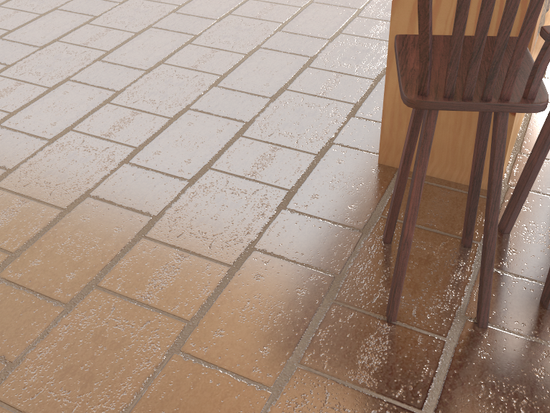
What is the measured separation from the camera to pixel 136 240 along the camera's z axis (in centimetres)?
255

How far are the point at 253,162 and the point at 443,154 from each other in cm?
85

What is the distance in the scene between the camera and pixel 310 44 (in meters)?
3.94

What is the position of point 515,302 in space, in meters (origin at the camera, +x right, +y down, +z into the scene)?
(0.84, 0.34, 2.25)

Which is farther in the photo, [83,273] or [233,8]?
[233,8]

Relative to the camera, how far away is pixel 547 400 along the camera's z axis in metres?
1.95

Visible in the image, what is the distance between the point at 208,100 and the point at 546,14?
6.74ft

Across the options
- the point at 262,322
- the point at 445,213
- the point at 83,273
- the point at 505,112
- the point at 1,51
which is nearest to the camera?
the point at 505,112

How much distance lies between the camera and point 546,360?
2.06m

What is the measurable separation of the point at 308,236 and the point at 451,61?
3.66 ft

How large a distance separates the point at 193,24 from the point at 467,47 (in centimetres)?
269

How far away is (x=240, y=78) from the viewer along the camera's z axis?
3614 millimetres

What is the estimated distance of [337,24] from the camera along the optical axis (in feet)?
13.7

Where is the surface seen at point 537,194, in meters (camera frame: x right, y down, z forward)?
(1.12, -0.05, 2.72)

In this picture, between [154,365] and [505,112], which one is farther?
[154,365]

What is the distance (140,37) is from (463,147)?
233cm

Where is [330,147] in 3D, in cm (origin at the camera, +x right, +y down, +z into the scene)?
(26, -28, 304)

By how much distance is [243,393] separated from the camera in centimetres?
199

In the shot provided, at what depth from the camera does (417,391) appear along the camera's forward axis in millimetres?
1984

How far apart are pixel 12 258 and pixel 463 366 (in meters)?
1.71

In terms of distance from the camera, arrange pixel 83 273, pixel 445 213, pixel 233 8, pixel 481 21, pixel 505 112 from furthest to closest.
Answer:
pixel 233 8 → pixel 445 213 → pixel 83 273 → pixel 505 112 → pixel 481 21

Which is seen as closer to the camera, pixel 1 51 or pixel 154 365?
pixel 154 365

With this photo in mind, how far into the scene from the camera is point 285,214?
2655mm
